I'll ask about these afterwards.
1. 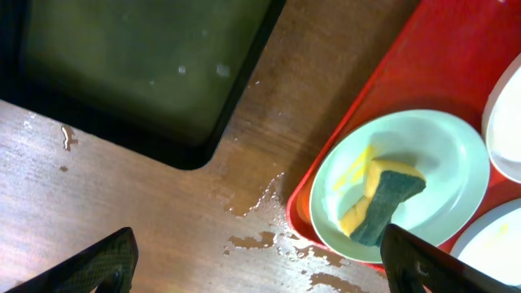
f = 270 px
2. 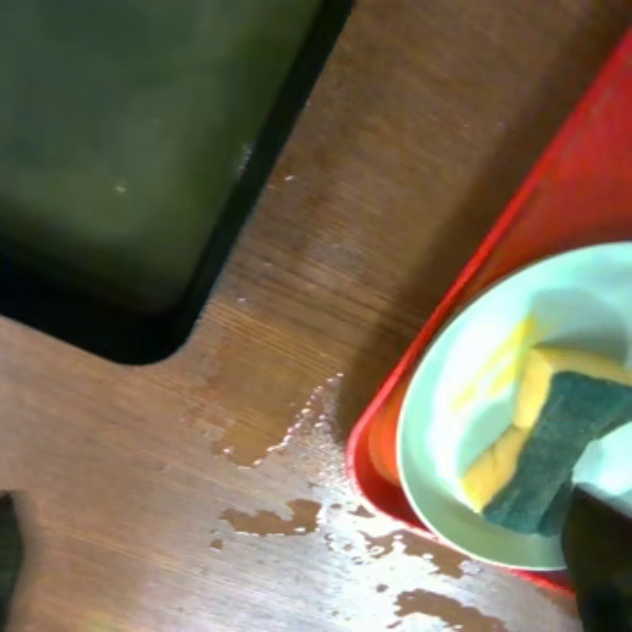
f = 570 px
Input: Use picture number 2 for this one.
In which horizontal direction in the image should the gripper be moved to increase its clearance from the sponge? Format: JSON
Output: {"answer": "left"}
